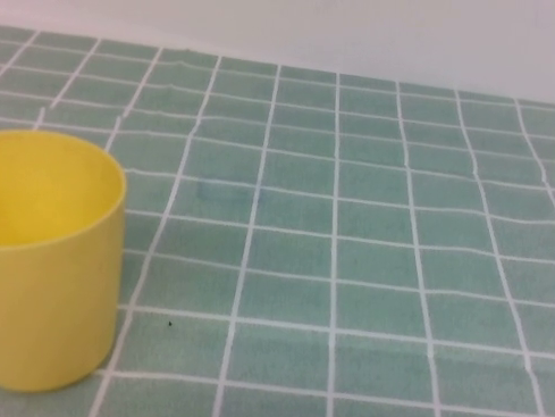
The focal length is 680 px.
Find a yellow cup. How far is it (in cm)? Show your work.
Pixel: (47, 190)
Opposite edges: (48, 132), (48, 389)
Span in pixels = 389 − 132 = 257 px
Actual span ≈ 10.4 cm
Distance from the camera = focal length × actual span / span in pixels = 680 × 10.4 / 257 = 27.5 cm
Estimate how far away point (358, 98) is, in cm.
53.9
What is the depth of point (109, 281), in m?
0.271
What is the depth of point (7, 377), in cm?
27.5
